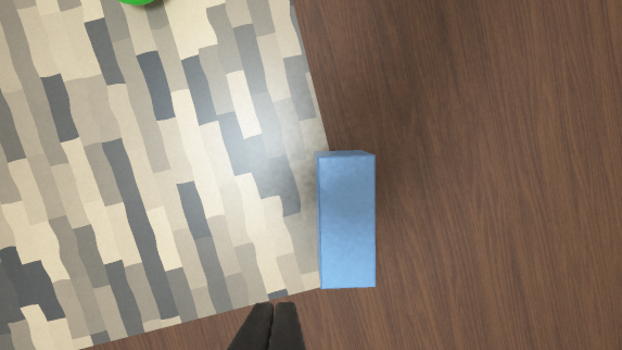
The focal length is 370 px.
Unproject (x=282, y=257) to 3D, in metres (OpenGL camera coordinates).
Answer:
(-0.027, -0.079, -0.360)

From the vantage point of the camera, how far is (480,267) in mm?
368

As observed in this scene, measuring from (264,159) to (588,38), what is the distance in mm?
320

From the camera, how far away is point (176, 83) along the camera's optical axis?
336mm

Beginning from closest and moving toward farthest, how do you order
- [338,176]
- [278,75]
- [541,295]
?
[338,176]
[278,75]
[541,295]

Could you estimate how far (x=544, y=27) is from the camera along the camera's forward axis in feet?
1.117

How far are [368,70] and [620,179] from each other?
0.880 feet

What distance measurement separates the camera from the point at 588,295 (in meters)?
0.375

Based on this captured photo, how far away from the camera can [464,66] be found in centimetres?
34.3

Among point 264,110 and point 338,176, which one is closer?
point 338,176

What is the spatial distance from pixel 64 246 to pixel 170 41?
0.215m

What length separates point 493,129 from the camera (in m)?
0.351

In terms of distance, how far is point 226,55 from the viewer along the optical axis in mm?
335

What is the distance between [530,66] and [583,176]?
0.391 ft

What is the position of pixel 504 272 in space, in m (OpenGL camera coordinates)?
(0.192, -0.096, -0.369)

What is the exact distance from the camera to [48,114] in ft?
1.104

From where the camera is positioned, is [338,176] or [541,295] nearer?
[338,176]
